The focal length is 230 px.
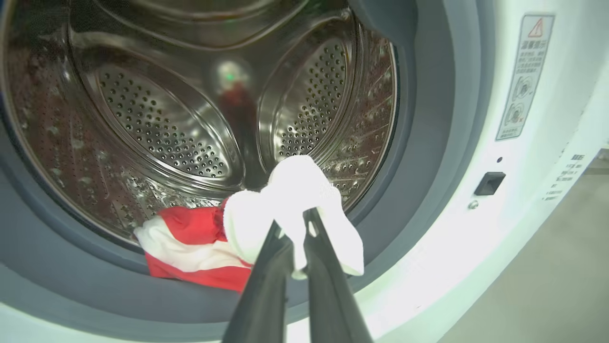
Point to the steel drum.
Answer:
[157, 124]

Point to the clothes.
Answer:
(295, 190)

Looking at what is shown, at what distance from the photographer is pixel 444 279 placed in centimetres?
21.9

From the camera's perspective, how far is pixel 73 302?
179 mm

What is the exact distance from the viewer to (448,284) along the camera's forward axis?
221 millimetres

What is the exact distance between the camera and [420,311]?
0.24 m

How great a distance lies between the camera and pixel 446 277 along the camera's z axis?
219 millimetres

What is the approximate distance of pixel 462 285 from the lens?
0.719 feet

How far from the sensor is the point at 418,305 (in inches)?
9.13

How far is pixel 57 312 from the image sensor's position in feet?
0.56
